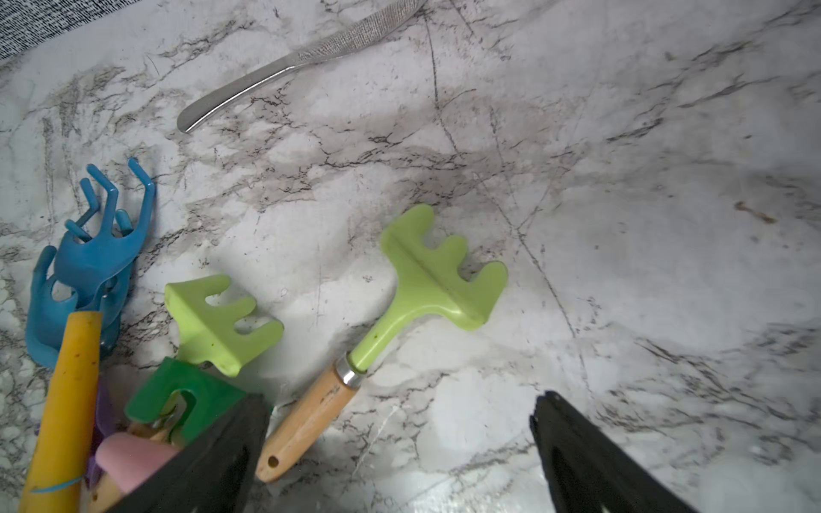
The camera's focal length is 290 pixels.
Which sits closer to the frame's left border: the lime-green rake at x=431, y=289 or the yellow handle at x=66, y=426?
(A) the lime-green rake
(B) the yellow handle
B
If the lime-green rake at x=431, y=289 were pushed toward the left edge of the photo, would it get horizontally farther from the yellow handle at x=66, y=426?
(A) no
(B) yes
A
